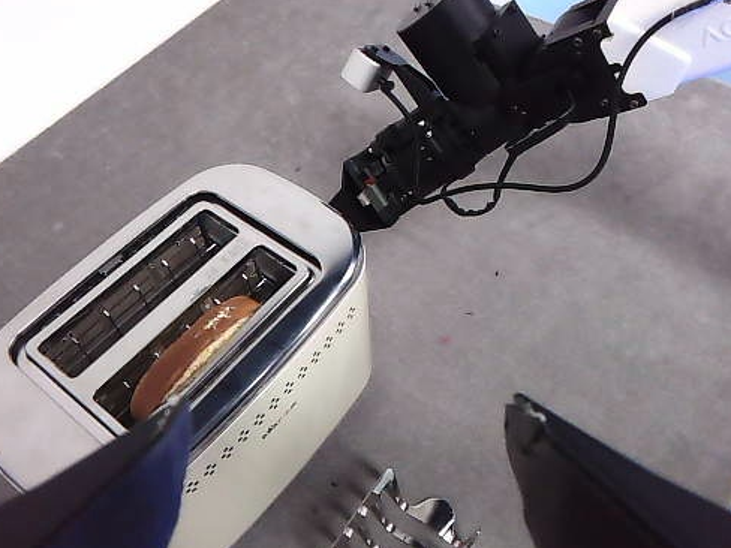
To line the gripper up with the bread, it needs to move 8.3 cm to the left.
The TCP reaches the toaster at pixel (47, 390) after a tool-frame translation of 17.4 cm to the left, 12.4 cm down and 23.2 cm forward.
